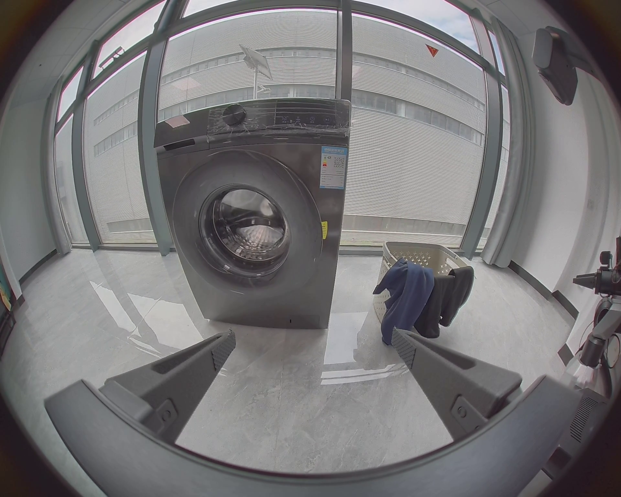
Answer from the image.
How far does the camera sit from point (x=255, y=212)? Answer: Looks like 0.476 metres.
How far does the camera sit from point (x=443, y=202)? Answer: Looks like 1.238 metres.
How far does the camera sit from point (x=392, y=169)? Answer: Looks like 1.126 metres.
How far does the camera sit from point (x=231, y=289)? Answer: Looks like 0.549 metres.
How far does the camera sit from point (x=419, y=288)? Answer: Looks like 0.512 metres.
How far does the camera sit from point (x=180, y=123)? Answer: Looks like 0.330 metres.
